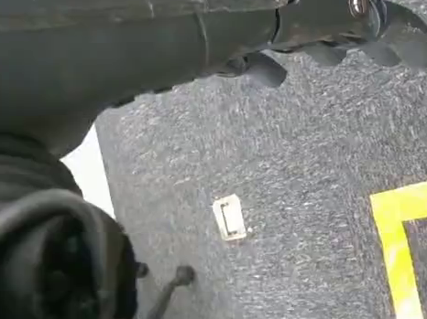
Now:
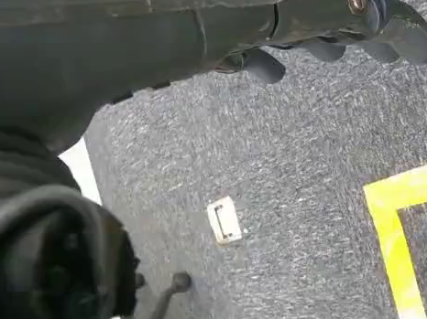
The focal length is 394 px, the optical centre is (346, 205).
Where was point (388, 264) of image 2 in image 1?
[391, 274]
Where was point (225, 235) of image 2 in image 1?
[230, 232]
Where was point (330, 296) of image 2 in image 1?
[331, 301]
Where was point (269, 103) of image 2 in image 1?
[281, 105]
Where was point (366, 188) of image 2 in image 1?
[372, 198]
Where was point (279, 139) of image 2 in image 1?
[289, 142]
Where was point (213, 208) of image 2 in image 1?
[220, 205]
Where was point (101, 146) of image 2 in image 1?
[111, 134]
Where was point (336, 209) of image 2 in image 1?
[342, 216]
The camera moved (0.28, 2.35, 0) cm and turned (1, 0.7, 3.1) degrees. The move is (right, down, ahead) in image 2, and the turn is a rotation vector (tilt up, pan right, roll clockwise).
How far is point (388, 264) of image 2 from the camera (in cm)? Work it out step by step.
Same point in image 1: (391, 274)
Lens distortion: small
Corrected for the turn = (391, 274) rotated by (-1, -0.7, -3.1) degrees = (390, 279)
Shift in y = 279 − 264 = 15 px
Pixels from centre = 279 − 205 = 74 px
Depth = (focal length × move down − pixels from centre × move ahead) ÷ shift = (394 × 2.35 − 74 × 0) ÷ 15 = (925.9 − 0) ÷ 15 = 925.9 ÷ 15 = 61.7 cm
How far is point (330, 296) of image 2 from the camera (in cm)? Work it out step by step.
Same point in image 1: (331, 301)
Lens distortion: small
Corrected for the turn = (331, 301) rotated by (-1, -0.7, -3.1) degrees = (332, 309)
Shift in y = 309 − 296 = 13 px
Pixels from centre = 309 − 205 = 104 px
Depth = (focal length × move down − pixels from centre × move ahead) ÷ shift = (394 × 2.35 − 104 × 0) ÷ 13 = (925.9 − 0) ÷ 13 = 925.9 ÷ 13 = 71.2 cm
